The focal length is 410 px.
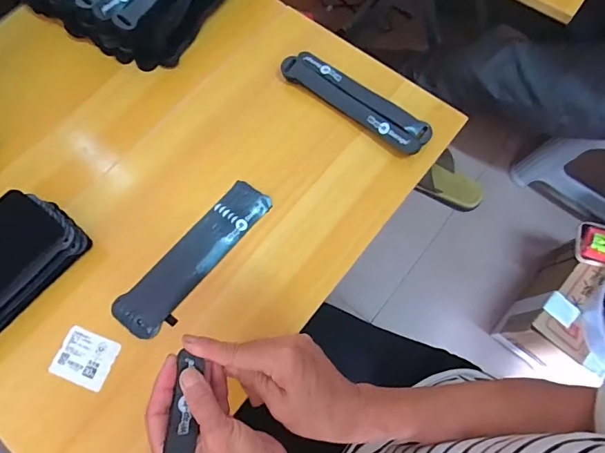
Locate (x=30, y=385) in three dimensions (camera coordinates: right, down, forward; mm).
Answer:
(-269, 157, 401)

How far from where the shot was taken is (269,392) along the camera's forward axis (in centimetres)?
30.7

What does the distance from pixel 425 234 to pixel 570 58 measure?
446 mm

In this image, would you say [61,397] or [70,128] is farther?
[70,128]

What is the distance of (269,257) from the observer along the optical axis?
0.448 meters

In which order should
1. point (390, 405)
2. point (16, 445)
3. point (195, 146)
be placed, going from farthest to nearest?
point (195, 146), point (16, 445), point (390, 405)

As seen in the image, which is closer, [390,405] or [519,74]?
[390,405]

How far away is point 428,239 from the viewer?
3.086 feet

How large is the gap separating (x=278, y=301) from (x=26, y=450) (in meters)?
0.273

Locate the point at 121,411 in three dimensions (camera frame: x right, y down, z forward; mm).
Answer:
(-178, 182, 398)

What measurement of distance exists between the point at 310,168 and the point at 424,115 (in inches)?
6.09

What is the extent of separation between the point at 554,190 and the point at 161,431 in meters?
0.988

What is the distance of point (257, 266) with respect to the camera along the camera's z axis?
44.4cm

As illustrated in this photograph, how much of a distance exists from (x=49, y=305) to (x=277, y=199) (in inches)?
10.62

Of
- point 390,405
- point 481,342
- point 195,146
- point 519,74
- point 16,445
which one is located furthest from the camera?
point 481,342

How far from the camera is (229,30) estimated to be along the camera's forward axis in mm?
551

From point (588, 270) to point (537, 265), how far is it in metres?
0.211

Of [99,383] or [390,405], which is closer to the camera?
[390,405]

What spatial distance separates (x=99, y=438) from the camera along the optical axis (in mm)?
389

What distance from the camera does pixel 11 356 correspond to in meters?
0.409

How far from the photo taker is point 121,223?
1.550ft

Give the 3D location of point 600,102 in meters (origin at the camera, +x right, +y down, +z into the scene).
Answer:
(0.483, -0.201, 0.657)

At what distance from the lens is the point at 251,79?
1.714ft
